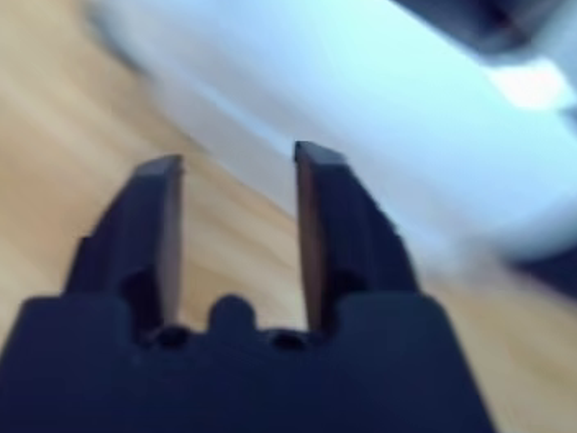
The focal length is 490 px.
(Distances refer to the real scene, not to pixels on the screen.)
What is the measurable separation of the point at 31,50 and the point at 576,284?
0.355 metres

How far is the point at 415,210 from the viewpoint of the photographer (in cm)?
18.4

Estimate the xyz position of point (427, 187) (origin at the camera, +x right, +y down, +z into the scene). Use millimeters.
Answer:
(45, -10, 168)

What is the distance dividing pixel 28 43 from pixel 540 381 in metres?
0.431

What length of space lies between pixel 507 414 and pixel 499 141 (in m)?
0.270

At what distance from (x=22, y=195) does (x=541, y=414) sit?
1.257ft

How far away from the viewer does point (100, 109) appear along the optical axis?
335 millimetres

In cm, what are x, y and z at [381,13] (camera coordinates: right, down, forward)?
(2.6, -5.8, 13.9)

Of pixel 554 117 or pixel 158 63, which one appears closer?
pixel 554 117

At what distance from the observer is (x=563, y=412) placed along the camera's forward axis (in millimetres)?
358

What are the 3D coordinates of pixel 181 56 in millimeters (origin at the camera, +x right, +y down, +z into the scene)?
(-45, -67, 197)

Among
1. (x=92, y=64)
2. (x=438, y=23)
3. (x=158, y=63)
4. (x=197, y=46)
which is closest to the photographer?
(x=438, y=23)

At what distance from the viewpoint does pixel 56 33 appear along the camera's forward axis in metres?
0.336

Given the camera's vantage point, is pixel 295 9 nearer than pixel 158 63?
Yes

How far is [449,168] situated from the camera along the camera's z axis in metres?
0.158

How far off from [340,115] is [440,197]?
43 mm

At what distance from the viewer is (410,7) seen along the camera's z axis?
0.450 ft

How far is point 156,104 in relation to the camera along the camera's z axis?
34.1cm

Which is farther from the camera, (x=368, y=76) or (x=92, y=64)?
(x=92, y=64)

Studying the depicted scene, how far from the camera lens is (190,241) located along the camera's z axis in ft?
1.099

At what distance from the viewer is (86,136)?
1.088ft

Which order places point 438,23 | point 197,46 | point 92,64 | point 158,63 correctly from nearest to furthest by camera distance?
point 438,23, point 197,46, point 158,63, point 92,64
